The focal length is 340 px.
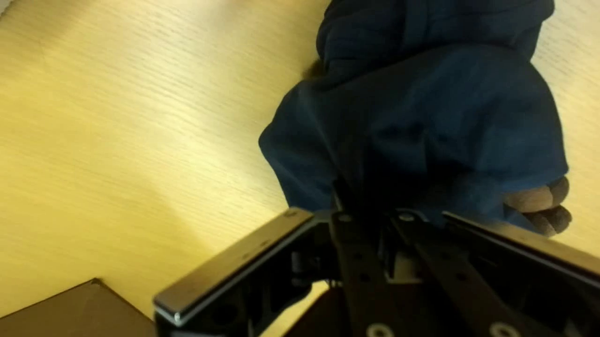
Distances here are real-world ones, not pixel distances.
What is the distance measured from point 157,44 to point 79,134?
4.58 inches

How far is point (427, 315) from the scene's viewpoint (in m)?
0.084

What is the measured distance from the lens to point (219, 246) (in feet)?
1.250

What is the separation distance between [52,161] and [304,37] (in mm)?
261

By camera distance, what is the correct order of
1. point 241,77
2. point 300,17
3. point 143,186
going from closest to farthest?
point 300,17
point 241,77
point 143,186

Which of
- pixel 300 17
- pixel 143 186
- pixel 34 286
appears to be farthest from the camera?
pixel 34 286

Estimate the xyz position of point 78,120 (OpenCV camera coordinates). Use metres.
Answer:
(-0.194, -0.043, 0.300)

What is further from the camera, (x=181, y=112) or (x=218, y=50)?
(x=181, y=112)

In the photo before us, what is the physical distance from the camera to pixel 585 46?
0.844 ft

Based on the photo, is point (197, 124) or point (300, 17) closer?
point (300, 17)

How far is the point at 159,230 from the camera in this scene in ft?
1.212

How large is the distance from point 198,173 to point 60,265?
225 millimetres

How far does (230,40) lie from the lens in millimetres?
261

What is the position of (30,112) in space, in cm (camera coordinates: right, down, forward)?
(-23.2, -5.0, 29.6)

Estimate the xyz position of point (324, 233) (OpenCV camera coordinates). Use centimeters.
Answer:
(0.9, 2.4, 12.9)

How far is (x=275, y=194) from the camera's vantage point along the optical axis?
34.1 centimetres

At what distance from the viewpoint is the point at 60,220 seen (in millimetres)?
363

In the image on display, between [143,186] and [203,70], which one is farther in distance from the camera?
[143,186]

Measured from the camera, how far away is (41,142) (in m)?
0.312

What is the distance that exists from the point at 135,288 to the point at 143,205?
138mm

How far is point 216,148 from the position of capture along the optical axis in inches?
12.30

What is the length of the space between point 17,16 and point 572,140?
456 millimetres

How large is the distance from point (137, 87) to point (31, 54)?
0.081 meters
